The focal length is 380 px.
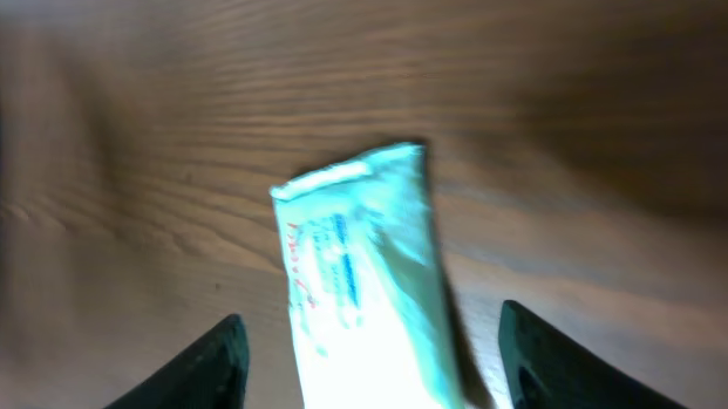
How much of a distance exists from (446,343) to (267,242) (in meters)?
0.114

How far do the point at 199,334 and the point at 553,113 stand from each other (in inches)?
9.63

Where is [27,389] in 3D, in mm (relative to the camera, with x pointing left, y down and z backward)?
(351, 193, -395)

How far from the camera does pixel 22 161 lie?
0.394 m

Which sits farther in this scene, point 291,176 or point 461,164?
point 291,176

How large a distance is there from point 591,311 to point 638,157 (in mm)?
58

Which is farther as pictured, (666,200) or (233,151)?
(233,151)

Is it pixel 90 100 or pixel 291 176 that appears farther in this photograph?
pixel 90 100

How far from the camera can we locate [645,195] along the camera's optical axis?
0.132 m

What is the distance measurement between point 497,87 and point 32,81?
0.458 m

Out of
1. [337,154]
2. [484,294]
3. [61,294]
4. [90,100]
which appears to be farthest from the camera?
[61,294]

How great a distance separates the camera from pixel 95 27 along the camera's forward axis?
1.039ft

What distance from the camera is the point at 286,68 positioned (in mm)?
212

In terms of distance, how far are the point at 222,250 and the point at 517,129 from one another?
0.608 feet

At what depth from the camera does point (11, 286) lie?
0.415 metres

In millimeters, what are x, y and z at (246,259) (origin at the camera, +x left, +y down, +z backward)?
(71, 33, -230)

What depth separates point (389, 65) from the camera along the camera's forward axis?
0.181m

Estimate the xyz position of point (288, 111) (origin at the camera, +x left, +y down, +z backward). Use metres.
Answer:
(0.042, -0.052, -0.212)

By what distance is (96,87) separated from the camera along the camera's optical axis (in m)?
0.317

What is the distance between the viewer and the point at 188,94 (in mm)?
256

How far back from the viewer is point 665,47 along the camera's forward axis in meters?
0.129

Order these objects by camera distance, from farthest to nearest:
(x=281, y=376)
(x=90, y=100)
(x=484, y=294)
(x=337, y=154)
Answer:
(x=90, y=100), (x=281, y=376), (x=337, y=154), (x=484, y=294)

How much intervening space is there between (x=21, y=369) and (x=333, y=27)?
486 millimetres
